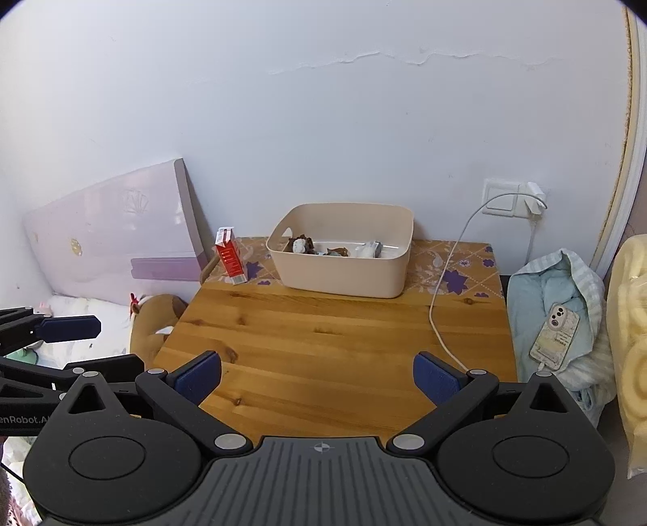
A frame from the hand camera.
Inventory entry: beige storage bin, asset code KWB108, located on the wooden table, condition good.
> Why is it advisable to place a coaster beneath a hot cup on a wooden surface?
A coaster helps to protect the wood from heat marks and moisture stains.
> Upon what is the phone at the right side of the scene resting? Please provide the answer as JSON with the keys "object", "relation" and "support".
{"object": "phone", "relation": "on", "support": "light blue and white fabric"}
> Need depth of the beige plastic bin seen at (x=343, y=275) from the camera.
around 54.9 cm
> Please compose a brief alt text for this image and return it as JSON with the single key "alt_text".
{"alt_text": "A wooden table with a beige bin and a red and white carton against a white wall, seen beyond black robotic equipment."}
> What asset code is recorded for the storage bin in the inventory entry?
KWB108
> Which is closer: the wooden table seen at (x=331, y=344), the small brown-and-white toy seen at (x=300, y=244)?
the wooden table
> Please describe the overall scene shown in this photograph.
A wooden table stands against a white wall, with a beige bin containing several small items and a red and white carton placed towards the back. To the right, a phone lies on folded fabric near a wall outlet with a white cable, while a pale lilac panel leans against the wall on the left. Black robotic equipment with dark blue parts occupies the foreground.
